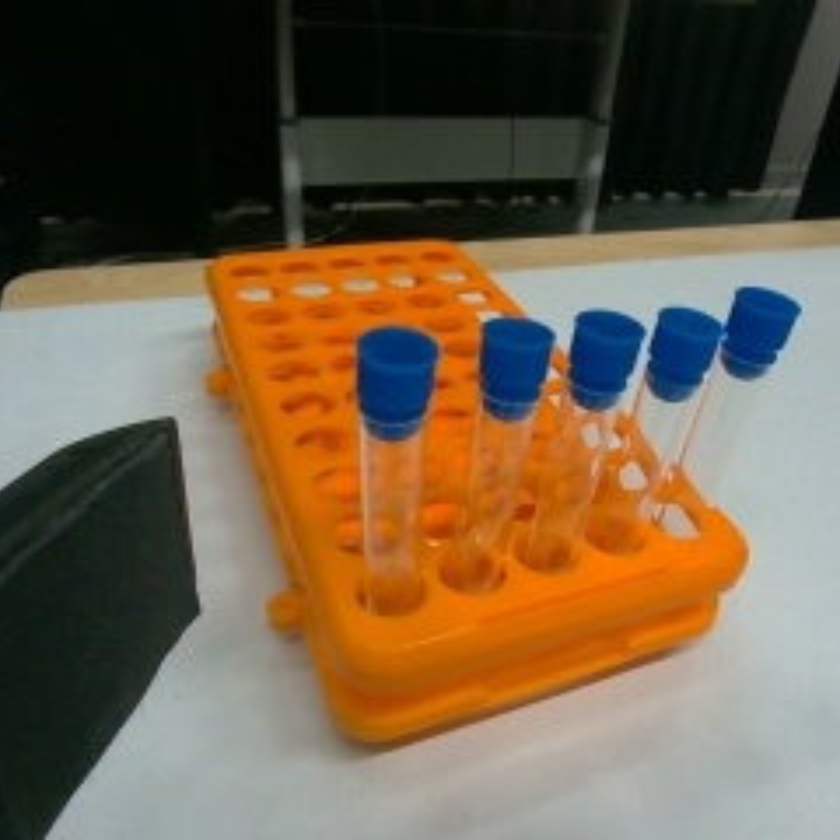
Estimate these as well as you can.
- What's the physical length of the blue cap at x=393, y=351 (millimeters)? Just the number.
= 22
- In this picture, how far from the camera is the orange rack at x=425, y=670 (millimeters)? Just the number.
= 185
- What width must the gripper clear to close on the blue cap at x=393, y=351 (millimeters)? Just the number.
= 14
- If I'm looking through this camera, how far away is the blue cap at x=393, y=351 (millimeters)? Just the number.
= 151
